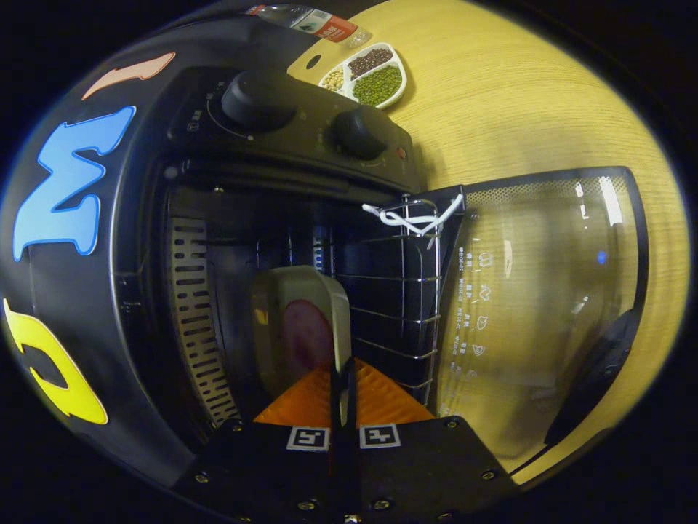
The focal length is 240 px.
Q: Pixel column 297, row 166 — depth?
A: Around 3.8 inches.
Q: Camera distance of pixel column 516, row 314?
A: Estimated at 5.1 inches.
Q: How far do you reckon pixel column 403, row 119 is from pixel column 342, row 167?
A: It comes to 5.5 inches.
Q: Report the depth value at pixel column 342, row 167.
A: About 4.3 inches from the camera.
Q: distance from camera to pixel column 422, row 175?
A: Estimated at 7.2 inches.
